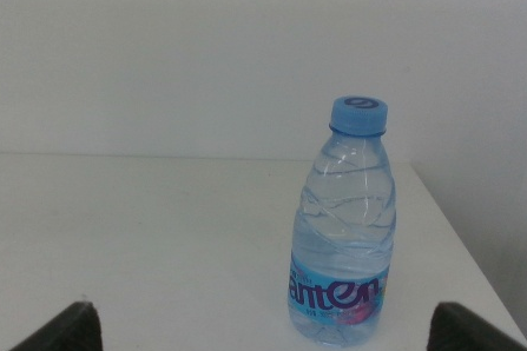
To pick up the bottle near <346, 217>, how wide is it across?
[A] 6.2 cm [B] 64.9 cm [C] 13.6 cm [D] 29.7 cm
[A]
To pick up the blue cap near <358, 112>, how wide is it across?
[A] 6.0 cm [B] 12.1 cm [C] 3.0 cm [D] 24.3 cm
[C]
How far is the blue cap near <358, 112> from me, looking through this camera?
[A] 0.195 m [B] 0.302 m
[B]
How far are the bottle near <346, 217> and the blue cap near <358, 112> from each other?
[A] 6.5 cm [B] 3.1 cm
[A]
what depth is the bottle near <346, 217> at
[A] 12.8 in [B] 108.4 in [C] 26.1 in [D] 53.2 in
[A]
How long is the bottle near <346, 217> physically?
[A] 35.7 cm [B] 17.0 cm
[B]
